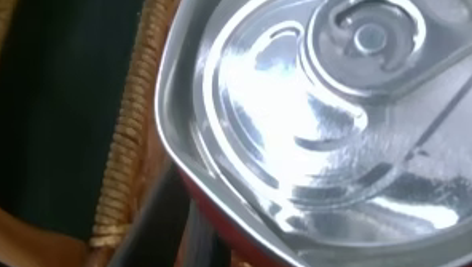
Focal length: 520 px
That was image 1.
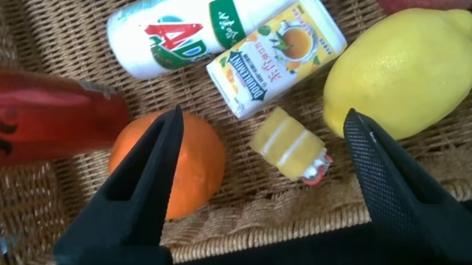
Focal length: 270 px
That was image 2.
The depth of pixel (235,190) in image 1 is 84 mm.
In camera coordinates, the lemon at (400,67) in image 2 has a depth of 126 mm.
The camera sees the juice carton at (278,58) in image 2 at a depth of 160 mm.
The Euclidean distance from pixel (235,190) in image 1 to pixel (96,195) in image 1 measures 173 mm.
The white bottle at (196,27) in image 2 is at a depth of 167 mm.
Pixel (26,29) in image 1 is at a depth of 289 mm.
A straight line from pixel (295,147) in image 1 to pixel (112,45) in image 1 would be 207 mm long.
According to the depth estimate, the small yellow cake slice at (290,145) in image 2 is 136 mm from the camera.
